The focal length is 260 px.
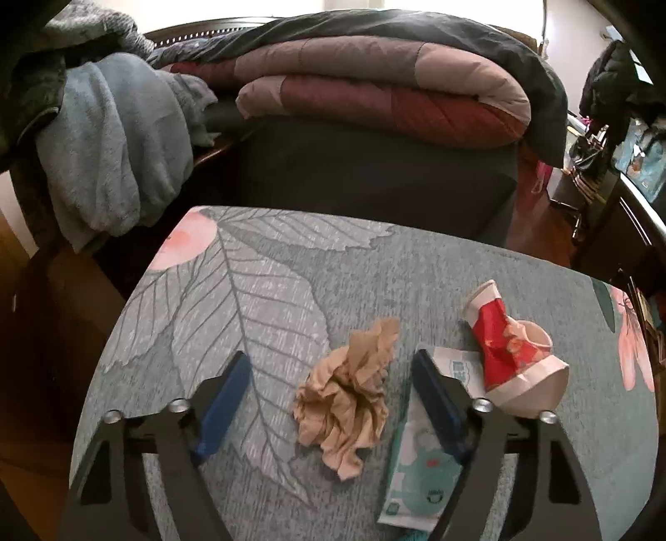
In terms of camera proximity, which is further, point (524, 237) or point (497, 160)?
point (524, 237)

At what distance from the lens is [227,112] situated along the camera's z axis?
43.8cm

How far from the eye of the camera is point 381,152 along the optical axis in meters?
0.365

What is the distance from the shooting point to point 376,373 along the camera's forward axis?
0.093 m

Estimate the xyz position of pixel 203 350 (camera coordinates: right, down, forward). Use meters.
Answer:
(-0.071, 0.036, 0.129)

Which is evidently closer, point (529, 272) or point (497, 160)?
point (529, 272)

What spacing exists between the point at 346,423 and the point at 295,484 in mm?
41

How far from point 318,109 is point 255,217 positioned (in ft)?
0.966

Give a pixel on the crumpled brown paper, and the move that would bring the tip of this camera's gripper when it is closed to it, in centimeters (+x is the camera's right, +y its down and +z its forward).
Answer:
[349, 395], offset (0.8, 0.9, -3.5)

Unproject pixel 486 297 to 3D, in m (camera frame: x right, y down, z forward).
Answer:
(0.085, 0.006, 0.118)

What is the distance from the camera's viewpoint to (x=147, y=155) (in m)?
0.291

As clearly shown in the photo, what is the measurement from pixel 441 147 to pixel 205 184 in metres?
0.466

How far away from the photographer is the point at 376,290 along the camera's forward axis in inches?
6.15

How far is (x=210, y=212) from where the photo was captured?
20.3 cm

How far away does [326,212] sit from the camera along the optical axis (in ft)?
1.623

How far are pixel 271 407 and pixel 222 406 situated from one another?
0.123 feet

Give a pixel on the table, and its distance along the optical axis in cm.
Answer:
(271, 291), 15.4 cm

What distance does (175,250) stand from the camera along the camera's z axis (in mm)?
176

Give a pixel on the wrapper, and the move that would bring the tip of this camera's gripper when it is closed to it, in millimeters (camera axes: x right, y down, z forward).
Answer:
(421, 454), offset (40, 38, -43)

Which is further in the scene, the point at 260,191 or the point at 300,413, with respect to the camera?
the point at 260,191
